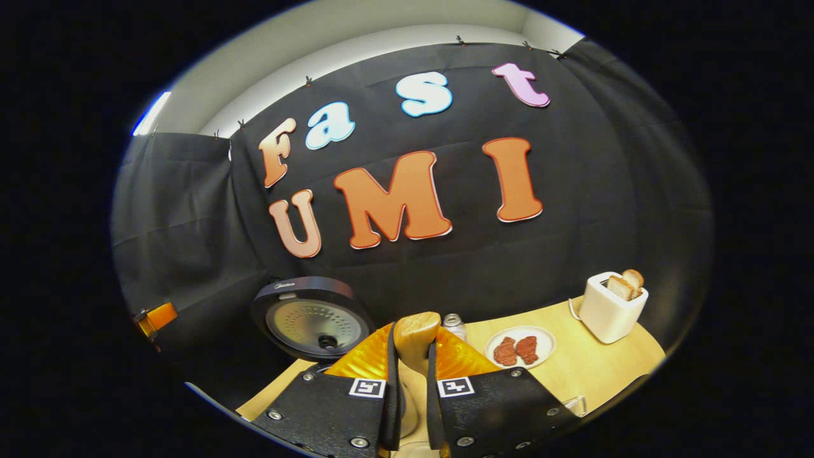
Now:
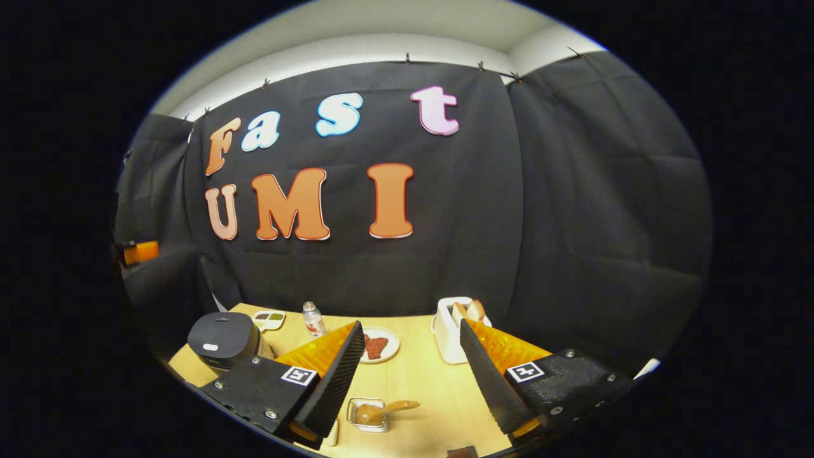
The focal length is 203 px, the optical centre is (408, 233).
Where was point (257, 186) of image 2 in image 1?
[343, 185]
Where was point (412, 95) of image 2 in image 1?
[494, 71]
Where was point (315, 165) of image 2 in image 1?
[417, 148]
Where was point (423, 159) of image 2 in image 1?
[531, 131]
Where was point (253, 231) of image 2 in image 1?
[345, 241]
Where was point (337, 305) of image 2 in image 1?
[467, 310]
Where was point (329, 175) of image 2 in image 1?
[438, 158]
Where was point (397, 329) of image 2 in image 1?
[539, 323]
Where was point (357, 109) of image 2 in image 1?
[444, 86]
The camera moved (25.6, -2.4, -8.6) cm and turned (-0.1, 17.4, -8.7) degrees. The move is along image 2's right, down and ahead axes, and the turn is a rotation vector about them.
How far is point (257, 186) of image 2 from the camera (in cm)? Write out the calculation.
Match in image 1: (343, 185)
Lens distortion: too large to triangulate
Estimated depth ≈ 69.4 cm
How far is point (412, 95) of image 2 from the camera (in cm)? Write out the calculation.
Match in image 1: (494, 71)
Lens distortion: too large to triangulate
Estimated depth ≈ 66.4 cm
